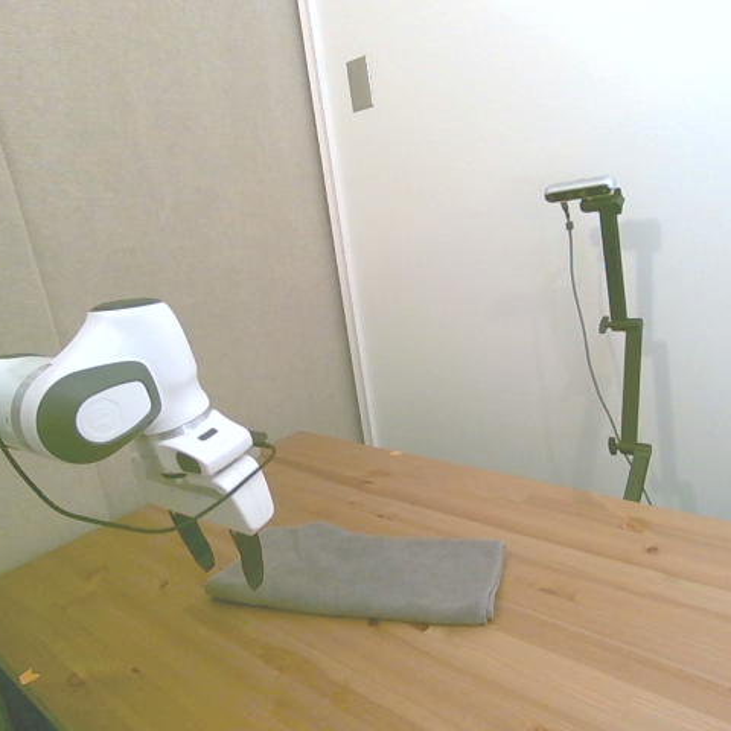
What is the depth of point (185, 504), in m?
0.677
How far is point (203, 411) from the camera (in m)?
0.630
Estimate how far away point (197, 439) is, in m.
0.615
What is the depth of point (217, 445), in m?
0.607
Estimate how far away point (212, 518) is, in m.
0.653
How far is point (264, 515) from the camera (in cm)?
62.6
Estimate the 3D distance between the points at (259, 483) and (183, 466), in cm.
7.7
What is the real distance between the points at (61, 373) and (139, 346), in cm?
7.2
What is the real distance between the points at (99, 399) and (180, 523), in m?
0.249
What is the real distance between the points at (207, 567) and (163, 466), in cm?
18.9
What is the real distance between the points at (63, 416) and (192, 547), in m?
0.282
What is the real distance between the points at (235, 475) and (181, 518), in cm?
15.5
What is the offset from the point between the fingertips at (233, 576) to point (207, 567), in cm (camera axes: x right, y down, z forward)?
-3.7, -0.5, 1.8
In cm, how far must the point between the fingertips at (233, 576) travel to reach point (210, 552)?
4.6
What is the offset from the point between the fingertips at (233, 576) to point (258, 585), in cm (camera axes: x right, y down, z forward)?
3.6, 0.0, -3.1
